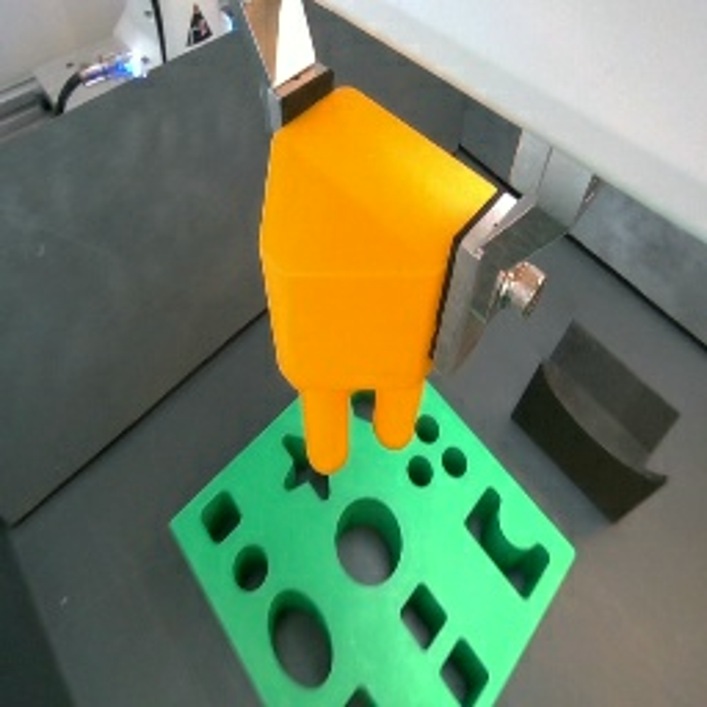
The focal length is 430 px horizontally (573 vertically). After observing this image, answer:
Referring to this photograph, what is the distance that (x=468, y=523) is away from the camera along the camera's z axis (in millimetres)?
391

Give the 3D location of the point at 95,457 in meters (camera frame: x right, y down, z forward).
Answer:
(-0.239, 0.072, 0.410)

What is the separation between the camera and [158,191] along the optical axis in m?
0.351

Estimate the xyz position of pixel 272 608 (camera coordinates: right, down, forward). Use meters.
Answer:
(-0.055, 0.142, 0.322)

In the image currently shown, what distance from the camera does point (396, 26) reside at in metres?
0.079

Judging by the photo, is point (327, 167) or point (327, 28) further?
point (327, 28)

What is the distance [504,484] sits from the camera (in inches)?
14.39

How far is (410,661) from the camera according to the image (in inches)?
11.95

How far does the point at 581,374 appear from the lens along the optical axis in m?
0.466

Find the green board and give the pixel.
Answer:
(222, 526)

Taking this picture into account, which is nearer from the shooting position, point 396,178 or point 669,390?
point 396,178

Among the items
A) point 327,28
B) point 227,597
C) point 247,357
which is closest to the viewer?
point 227,597

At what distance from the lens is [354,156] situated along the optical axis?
12.5cm

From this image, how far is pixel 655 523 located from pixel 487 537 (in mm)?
176

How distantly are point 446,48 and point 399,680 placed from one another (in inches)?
12.08

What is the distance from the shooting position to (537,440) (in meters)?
0.436

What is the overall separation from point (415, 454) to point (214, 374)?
22.1 centimetres

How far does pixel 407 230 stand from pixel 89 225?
29.9cm
